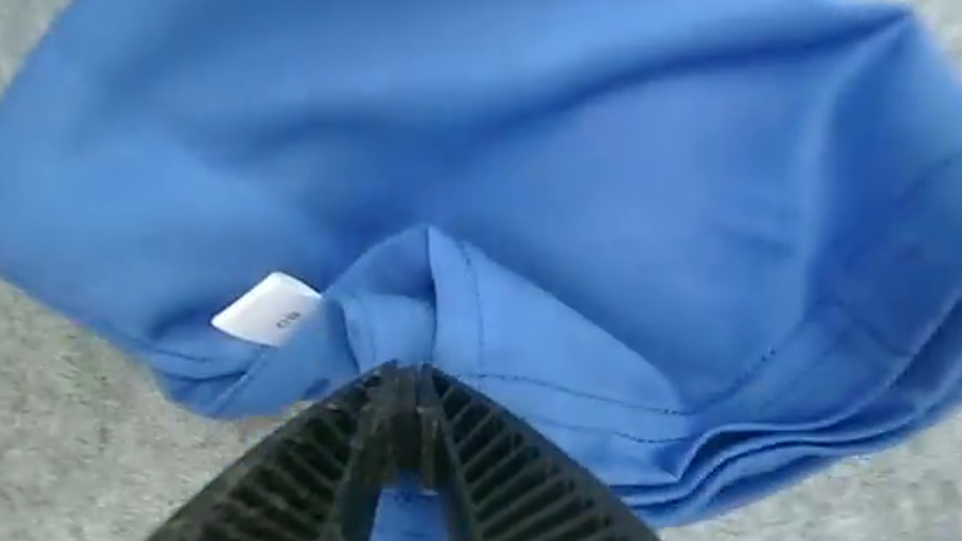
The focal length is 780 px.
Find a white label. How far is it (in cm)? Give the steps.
Pixel: (268, 311)
Opposite edges: (249, 292), (290, 334)
Size in the image = sqrt((290 - 249)^2 + (334 - 292)^2) = 59 px
Real size: about 1.3 cm
Depth = focal length * real size / size in the image = 780 * 1.3 / 59 = 17.2 cm
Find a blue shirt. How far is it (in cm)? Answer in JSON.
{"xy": [489, 104], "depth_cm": 15.6}
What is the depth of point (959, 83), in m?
0.151
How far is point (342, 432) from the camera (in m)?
0.115
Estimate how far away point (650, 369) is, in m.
0.178
